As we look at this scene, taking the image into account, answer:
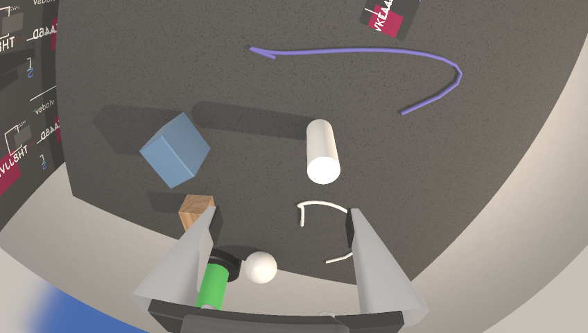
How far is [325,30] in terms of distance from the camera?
25.1 centimetres

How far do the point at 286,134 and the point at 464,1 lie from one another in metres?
0.272

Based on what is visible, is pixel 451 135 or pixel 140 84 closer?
pixel 140 84

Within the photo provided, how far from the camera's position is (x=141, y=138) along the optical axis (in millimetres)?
329

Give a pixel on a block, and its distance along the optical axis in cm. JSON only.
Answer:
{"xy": [176, 150], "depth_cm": 26.7}

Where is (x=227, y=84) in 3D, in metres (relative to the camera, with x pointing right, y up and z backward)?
(-0.076, 0.094, -0.287)

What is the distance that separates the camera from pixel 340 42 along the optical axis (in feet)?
0.843

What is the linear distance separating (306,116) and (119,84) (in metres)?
0.250

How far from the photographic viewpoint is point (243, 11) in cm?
24.1

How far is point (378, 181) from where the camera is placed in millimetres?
356

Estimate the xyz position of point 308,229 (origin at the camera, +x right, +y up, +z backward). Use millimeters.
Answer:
(24, -100, -413)

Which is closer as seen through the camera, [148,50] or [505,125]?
[148,50]

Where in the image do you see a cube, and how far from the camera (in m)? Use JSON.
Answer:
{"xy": [193, 208], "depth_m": 0.356}

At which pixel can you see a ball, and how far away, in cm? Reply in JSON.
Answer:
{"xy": [260, 267], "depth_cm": 40.5}

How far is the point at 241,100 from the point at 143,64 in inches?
5.34

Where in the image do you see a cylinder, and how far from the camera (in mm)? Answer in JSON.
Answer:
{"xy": [322, 152], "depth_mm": 244}

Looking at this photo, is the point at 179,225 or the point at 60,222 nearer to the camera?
the point at 179,225

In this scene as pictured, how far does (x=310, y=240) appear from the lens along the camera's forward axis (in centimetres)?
42.8

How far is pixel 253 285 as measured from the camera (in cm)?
203.1

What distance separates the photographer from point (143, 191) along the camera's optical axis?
384 millimetres

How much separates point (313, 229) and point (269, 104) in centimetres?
21.6
